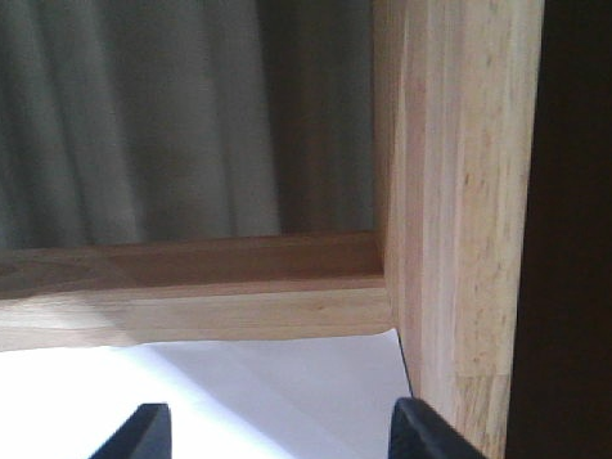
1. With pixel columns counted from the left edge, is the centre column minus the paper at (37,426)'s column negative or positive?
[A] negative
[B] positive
B
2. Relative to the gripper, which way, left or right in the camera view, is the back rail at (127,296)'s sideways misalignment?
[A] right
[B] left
B
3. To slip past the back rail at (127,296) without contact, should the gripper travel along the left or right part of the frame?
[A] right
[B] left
A
